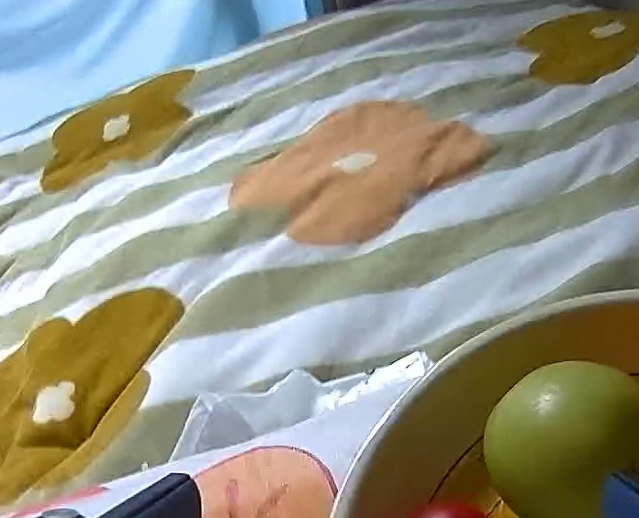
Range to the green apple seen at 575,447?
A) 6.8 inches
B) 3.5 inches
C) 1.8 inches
A)

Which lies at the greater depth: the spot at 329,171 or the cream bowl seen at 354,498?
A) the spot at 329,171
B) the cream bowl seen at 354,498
A)

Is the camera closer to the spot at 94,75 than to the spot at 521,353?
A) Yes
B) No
B)

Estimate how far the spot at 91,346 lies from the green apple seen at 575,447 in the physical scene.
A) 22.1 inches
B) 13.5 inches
A)

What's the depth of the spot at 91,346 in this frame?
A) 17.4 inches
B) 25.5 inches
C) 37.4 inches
B)

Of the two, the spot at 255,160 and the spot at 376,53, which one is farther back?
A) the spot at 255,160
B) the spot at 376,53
B)

